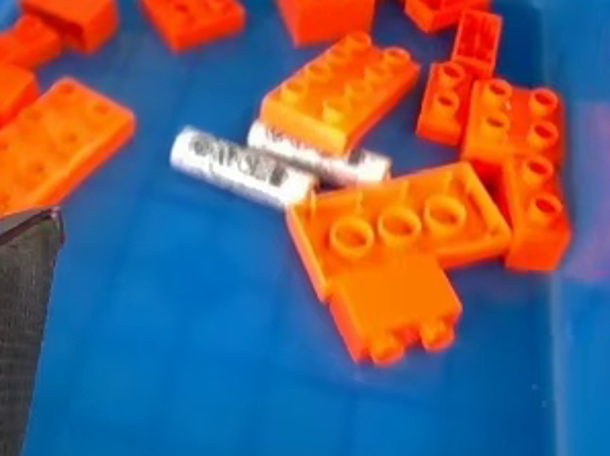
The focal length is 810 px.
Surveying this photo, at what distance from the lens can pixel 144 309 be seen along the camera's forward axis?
22.2 cm

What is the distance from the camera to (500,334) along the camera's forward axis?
0.745ft

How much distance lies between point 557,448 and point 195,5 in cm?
18.9

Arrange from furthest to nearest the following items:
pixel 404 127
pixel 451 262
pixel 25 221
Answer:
1. pixel 404 127
2. pixel 451 262
3. pixel 25 221

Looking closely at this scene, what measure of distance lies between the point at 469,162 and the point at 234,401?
0.10 m

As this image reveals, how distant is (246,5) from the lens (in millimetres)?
304

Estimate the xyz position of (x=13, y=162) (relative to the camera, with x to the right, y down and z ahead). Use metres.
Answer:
(-0.087, -0.020, 0.235)

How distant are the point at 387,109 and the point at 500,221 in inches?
2.33

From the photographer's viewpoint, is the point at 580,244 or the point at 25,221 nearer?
the point at 25,221

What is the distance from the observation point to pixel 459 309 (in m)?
0.22

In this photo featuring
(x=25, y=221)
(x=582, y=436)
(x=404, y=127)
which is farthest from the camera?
(x=404, y=127)

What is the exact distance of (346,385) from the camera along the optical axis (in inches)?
8.45

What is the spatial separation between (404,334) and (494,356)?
2.7 cm

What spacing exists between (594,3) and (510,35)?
0.05 m

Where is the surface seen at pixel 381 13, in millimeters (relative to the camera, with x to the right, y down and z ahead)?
(29, -82, 304)

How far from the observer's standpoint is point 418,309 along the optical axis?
215 mm

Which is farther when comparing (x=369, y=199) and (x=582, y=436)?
(x=369, y=199)

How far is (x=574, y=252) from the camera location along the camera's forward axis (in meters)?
0.23

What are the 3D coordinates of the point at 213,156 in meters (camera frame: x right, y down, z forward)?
(-0.028, -0.022, 0.244)

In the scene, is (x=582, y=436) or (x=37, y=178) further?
(x=37, y=178)

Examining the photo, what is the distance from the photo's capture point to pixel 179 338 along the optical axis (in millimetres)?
218

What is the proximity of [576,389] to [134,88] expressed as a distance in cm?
16.7

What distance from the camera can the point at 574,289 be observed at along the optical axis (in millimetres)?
221
